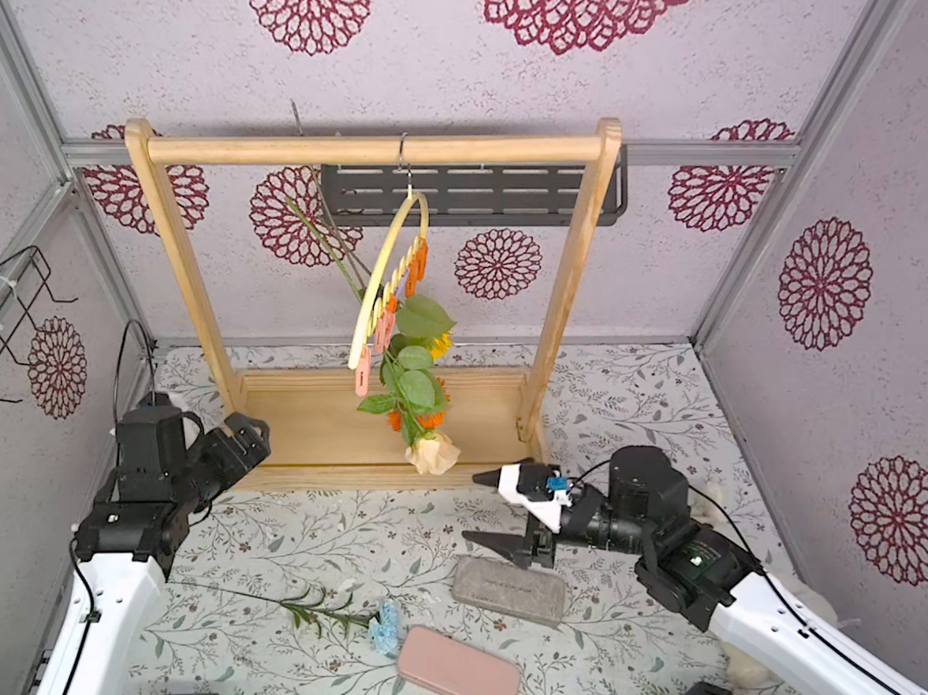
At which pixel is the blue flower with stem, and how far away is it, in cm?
(385, 618), 82.2 cm
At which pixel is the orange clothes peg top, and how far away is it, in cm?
(421, 255), 95.8 cm
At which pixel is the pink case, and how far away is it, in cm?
(465, 674), 80.7 cm
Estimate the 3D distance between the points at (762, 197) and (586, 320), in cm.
37.6
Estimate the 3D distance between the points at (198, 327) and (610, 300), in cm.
82.5
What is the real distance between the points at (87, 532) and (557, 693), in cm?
64.3
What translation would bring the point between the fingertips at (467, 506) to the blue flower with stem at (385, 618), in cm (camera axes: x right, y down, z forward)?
-9.8, 18.3, 14.2
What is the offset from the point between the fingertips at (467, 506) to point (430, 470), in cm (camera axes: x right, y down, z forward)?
-3.4, -2.4, 14.1
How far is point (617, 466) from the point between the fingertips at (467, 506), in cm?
18.6
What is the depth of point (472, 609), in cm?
88.0
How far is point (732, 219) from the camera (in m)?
1.073
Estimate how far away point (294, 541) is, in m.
0.956
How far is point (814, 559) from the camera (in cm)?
96.3
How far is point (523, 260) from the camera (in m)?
1.148
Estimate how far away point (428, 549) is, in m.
0.945
